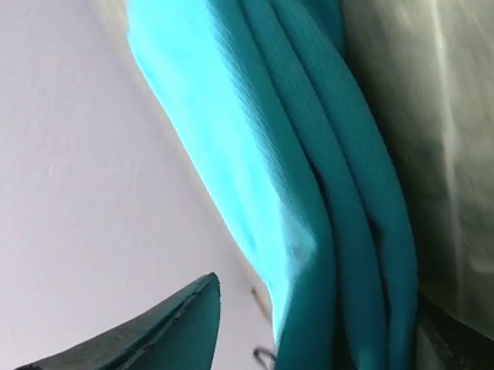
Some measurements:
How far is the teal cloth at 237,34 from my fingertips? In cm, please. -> 8.2
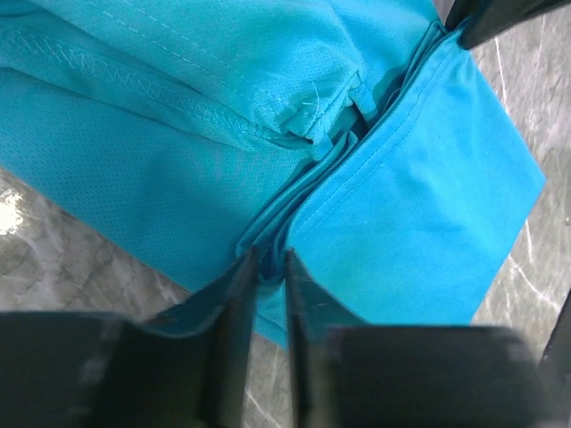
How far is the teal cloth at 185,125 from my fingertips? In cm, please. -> 6.4
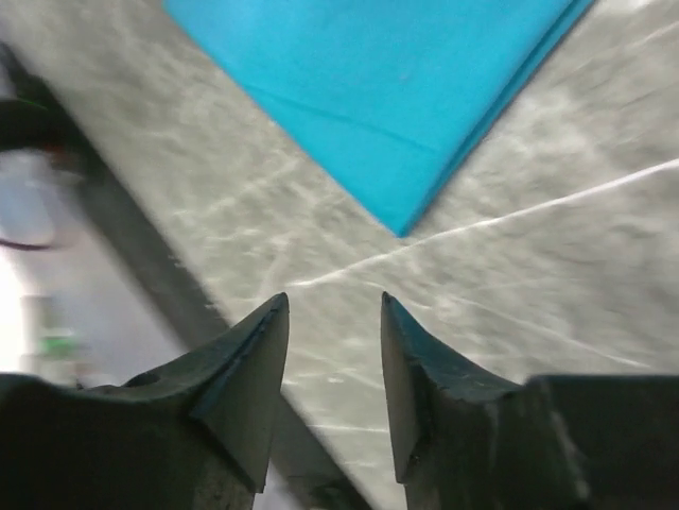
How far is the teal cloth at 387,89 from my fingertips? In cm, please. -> 11.2
